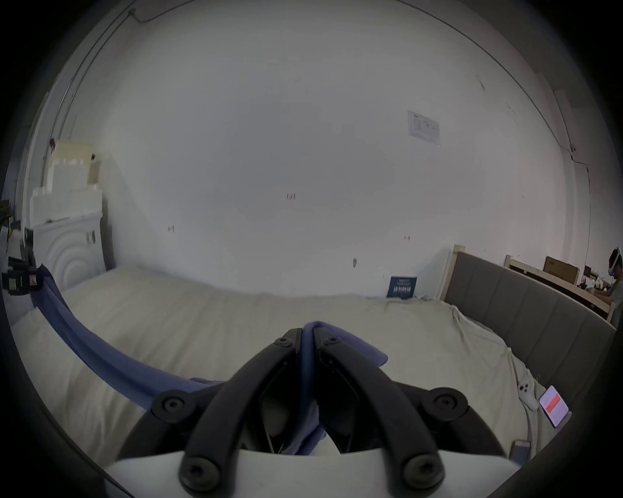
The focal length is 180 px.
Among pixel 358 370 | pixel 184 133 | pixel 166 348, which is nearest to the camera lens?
pixel 358 370

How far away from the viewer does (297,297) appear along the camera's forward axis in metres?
0.86

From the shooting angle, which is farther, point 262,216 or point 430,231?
point 430,231

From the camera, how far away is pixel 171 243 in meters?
0.81

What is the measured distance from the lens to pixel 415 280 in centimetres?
93.4

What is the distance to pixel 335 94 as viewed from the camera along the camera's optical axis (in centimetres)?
69.7

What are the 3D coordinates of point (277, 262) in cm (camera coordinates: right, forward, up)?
(-16.0, 86.1, -6.1)

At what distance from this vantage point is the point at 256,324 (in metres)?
0.59

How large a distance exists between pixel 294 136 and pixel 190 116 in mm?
589

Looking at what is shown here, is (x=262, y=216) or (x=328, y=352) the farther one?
(x=262, y=216)

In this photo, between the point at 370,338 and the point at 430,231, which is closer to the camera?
the point at 370,338

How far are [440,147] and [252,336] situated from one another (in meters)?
1.28

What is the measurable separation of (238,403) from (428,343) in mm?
696

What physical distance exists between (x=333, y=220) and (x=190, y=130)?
0.88 metres

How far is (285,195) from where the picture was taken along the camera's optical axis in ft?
2.62

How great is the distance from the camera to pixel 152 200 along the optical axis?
746 mm

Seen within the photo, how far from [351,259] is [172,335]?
80.2cm

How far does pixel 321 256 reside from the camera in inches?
34.26

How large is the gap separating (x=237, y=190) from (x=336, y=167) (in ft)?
1.53

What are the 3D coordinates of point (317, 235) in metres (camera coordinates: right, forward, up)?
(0.028, 0.847, 0.066)

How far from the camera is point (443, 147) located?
77.8 cm

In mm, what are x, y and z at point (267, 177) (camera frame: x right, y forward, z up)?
(-201, 775, 326)

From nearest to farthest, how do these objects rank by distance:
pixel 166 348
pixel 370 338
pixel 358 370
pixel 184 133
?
pixel 358 370 → pixel 166 348 → pixel 370 338 → pixel 184 133
